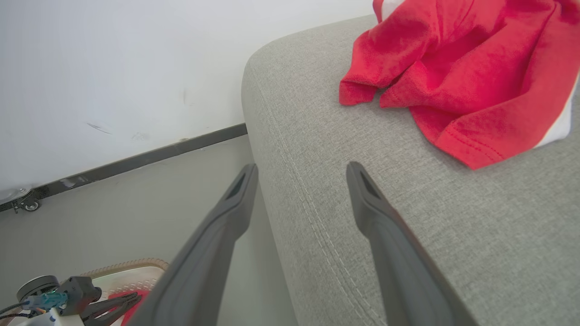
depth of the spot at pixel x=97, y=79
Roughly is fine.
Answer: 55 centimeters
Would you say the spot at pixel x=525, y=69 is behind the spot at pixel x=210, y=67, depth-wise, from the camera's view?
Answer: No
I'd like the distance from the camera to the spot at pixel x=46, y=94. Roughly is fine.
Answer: 53 centimeters
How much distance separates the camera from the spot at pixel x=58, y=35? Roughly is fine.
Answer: 47 centimeters
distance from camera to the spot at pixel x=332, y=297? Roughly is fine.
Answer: 15 centimeters
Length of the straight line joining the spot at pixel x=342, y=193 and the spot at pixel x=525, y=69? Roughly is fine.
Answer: 14 centimeters
